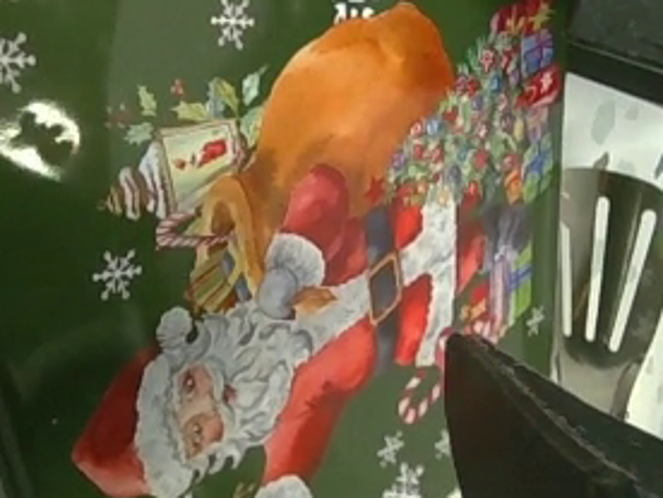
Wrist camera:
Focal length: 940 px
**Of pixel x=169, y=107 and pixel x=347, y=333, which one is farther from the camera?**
pixel x=347, y=333

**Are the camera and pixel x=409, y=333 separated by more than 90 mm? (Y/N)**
Y

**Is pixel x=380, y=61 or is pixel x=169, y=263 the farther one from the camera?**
pixel x=380, y=61

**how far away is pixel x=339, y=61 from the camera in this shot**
~175 mm

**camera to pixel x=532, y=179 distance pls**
~239 mm

